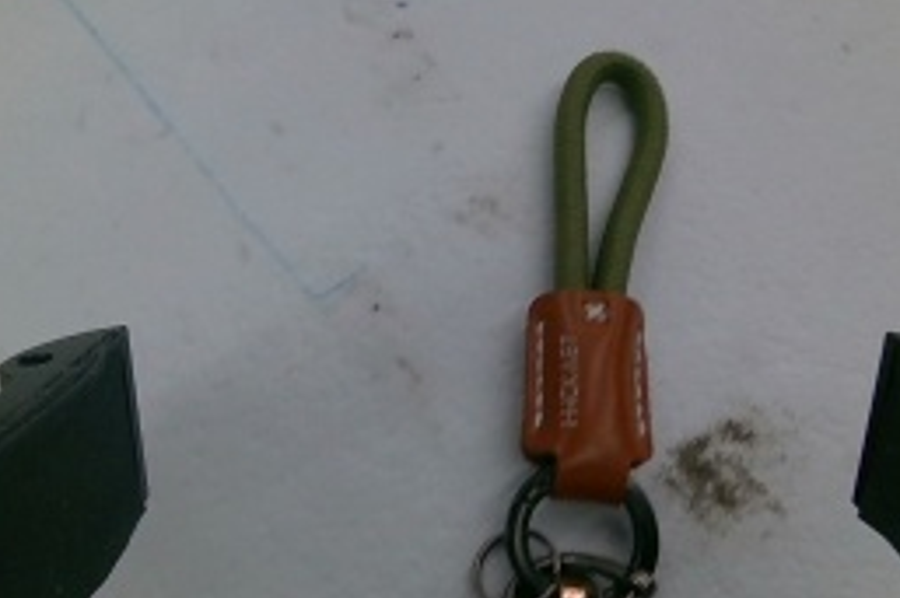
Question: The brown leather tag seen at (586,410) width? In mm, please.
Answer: Close to 22 mm.

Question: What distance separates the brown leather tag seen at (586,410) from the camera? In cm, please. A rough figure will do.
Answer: 14 cm or so.

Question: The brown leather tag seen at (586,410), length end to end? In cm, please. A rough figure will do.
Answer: 4 cm or so.

